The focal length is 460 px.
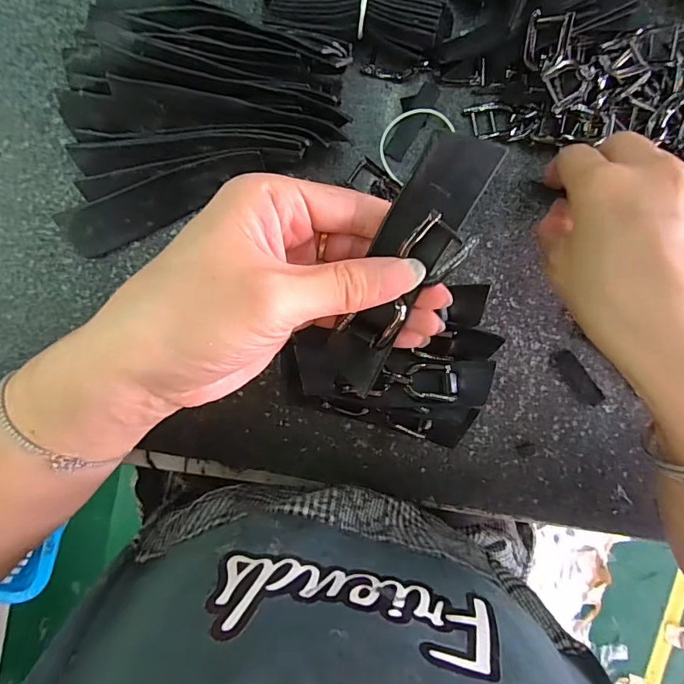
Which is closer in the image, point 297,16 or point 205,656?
point 205,656

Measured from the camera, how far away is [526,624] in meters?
0.216

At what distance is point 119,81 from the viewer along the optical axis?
8.55 inches

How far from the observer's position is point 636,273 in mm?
179

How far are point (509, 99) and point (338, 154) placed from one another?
105 millimetres

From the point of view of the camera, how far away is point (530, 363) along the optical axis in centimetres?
28.6

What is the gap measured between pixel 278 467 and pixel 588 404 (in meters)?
0.203

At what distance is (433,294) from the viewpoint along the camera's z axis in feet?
0.612

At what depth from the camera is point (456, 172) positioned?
0.558ft

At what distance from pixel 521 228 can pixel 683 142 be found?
10.7cm

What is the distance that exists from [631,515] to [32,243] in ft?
1.340

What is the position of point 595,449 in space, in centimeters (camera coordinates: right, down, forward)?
(16.9, 7.0, 29.9)

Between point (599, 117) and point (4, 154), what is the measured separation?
1.099 ft

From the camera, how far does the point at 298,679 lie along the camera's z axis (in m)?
0.154

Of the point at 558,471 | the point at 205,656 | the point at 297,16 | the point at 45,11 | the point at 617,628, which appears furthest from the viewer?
the point at 617,628

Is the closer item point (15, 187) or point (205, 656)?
point (205, 656)

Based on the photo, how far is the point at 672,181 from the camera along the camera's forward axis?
171mm

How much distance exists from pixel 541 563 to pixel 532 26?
3.802 ft

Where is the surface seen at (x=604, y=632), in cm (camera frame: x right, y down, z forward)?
(64.1, 69.6, 113.6)

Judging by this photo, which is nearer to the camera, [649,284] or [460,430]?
[649,284]

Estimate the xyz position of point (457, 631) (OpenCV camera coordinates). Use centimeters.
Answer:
(4.7, 11.3, 18.9)

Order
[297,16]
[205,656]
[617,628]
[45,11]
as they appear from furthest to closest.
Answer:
[617,628], [45,11], [297,16], [205,656]

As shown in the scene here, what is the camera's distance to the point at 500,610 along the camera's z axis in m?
0.209
